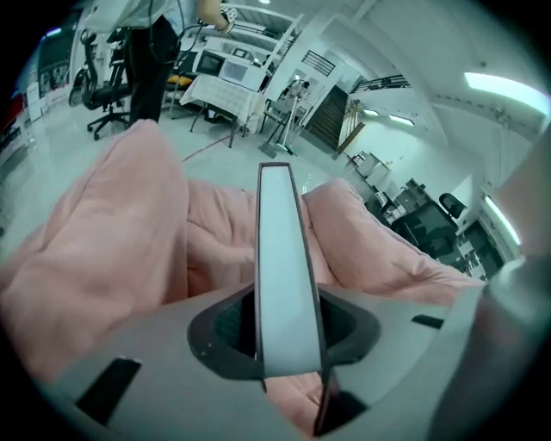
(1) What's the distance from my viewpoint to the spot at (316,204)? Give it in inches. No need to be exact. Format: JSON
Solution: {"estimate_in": 17}
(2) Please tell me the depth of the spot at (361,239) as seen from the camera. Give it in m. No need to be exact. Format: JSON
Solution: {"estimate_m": 0.30}
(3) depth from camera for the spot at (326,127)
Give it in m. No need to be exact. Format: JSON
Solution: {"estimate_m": 3.76}
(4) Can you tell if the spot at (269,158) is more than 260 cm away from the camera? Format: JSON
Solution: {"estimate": false}
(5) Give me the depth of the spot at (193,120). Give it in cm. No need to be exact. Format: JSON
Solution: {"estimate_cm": 136}
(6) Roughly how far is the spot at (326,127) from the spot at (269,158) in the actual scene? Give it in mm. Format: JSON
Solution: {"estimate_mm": 3661}
